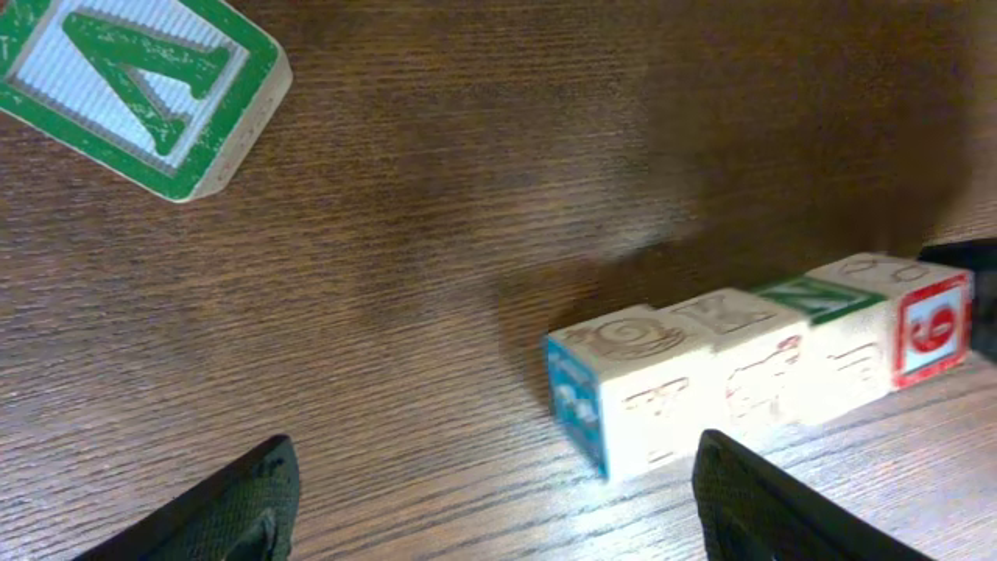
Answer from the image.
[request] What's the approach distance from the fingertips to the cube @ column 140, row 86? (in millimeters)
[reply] 8 mm
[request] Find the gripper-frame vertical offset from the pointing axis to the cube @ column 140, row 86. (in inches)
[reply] 2.6 in up
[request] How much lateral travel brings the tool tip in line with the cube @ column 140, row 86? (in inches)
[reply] 2.1 in left
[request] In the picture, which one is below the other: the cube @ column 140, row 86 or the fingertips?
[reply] the fingertips
